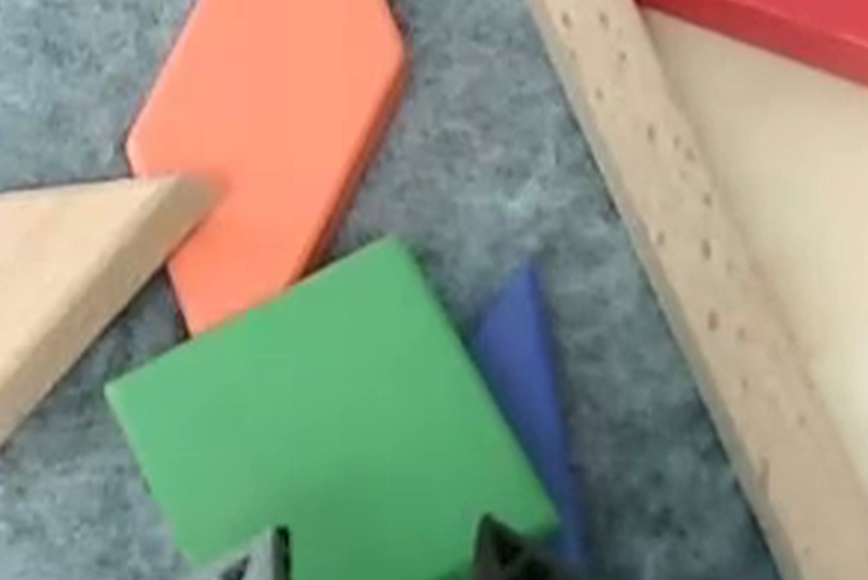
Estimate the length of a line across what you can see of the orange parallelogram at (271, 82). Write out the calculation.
Real span ≈ 2.7 cm
Opposite edges: (180, 35), (381, 139)
Apparent span = √((381 - 180)² + (139 - 35)²) = 226 px
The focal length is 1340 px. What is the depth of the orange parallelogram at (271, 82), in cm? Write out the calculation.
Distance from the camera = focal length × real span / apparent span = 1340 × 2.7 / 226 = 16.0 cm
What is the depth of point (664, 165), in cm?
15.1
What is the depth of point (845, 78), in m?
0.158
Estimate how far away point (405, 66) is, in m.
0.159
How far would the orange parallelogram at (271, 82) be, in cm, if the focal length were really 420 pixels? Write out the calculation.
Distance from the camera = focal length × real span / apparent span = 420 × 2.7 / 226 = 5.0 cm
